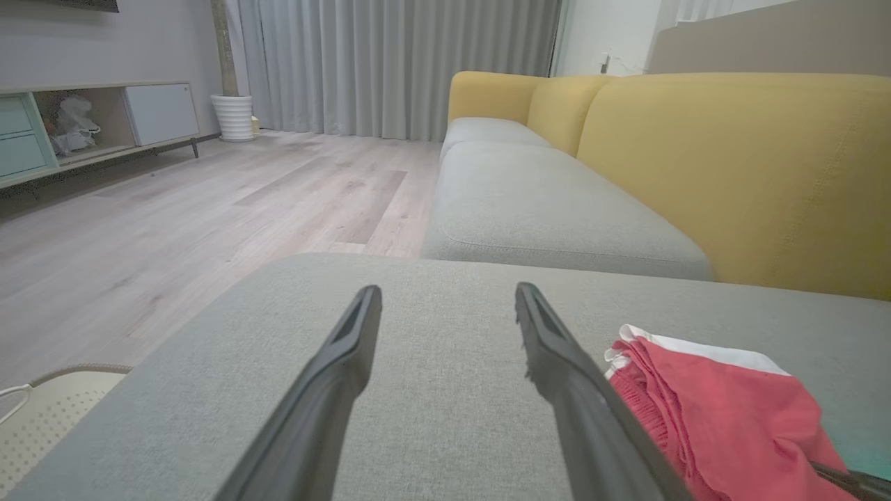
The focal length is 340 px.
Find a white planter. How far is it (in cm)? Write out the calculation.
Location: (233, 108)
Edges: (218, 119), (251, 116)
Size in the image = sqrt((251 - 218)^2 + (119 - 116)^2) = 33 px
True size: about 27.5 cm
Depth = focal length * true size / size in the image = 340 * 27.5 / 33 = 283.3 cm
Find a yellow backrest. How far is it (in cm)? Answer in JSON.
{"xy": [750, 152], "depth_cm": 63.3}
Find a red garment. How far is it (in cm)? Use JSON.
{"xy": [725, 411], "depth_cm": 20.3}
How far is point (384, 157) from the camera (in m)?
2.79
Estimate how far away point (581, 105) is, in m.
1.54
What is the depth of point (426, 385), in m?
0.27
